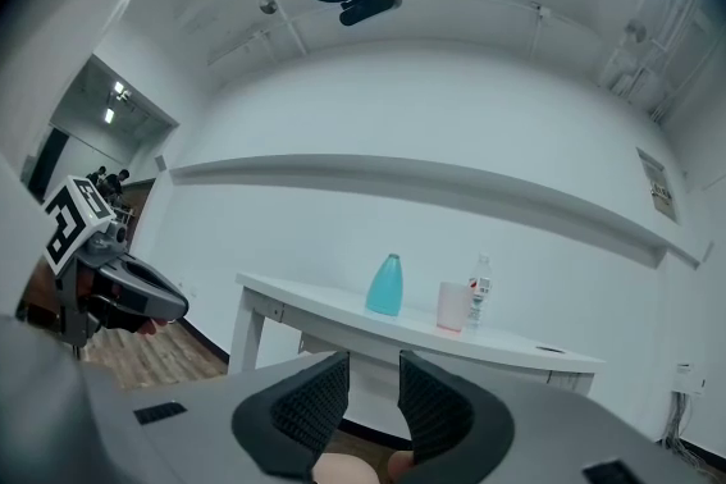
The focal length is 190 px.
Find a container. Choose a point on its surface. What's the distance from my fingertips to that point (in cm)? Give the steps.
Where the fingertips would meet: at (363, 346), depth ~ 10.7 cm
Container: at (387, 286), depth ~ 42.8 cm
Ahead = object depth - fingertip depth = 42.8 - 10.7 = 32.1 cm
Right of the fingertips ~ 3.4 cm
Down from the fingertips ~ 1.5 cm
Distance = sqrt(ahead**2 + right**2 + down**2) = sqrt(32.1**2 + 3.4**2 + 1.5**2) = 32.3 cm
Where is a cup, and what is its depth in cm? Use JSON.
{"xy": [452, 307], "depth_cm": 38.7}
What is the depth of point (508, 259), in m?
0.88
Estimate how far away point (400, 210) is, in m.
1.07
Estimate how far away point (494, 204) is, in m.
0.95
